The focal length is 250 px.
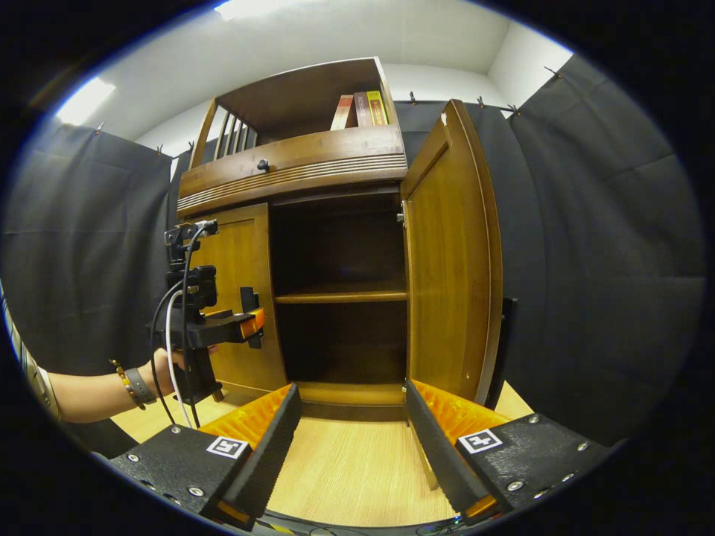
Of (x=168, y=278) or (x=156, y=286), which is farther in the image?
(x=156, y=286)

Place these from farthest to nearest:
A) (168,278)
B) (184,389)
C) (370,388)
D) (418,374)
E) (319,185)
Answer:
(370,388) > (319,185) > (418,374) > (168,278) > (184,389)

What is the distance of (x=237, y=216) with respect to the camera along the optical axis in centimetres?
48.8

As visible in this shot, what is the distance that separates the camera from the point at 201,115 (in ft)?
3.675

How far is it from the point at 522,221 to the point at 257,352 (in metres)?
1.139

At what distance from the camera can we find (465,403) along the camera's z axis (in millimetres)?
98

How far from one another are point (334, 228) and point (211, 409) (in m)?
0.830

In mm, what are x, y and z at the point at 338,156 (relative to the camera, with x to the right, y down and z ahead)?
(-36, -259, 441)

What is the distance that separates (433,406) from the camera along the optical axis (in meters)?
0.108

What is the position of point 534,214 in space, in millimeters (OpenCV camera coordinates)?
(807, -282, 842)

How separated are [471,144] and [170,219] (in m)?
1.619

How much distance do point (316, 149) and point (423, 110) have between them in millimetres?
913

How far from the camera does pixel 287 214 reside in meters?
0.598

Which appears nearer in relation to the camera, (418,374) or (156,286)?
(418,374)

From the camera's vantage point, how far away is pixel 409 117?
0.959 m

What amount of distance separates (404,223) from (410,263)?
0.084m

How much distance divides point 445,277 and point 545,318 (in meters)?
1.028

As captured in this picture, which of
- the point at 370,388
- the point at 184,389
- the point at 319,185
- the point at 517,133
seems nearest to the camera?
the point at 184,389

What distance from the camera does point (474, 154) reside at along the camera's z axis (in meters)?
0.132

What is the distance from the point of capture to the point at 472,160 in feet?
0.441

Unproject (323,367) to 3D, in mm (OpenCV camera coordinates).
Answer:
(-104, 357, 692)

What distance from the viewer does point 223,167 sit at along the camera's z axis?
0.479 m
